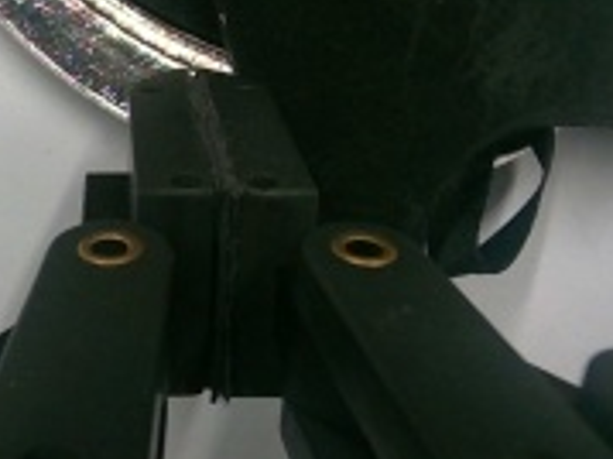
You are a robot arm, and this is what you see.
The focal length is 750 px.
camera range to pixel (x=279, y=381) (metres): 0.086
distance from camera to pixel (x=46, y=292) (metres): 0.066
straight-line distance pixel (x=285, y=186) to pixel (x=220, y=416) (metres): 0.036
depth of pixel (x=285, y=186) (metres): 0.080
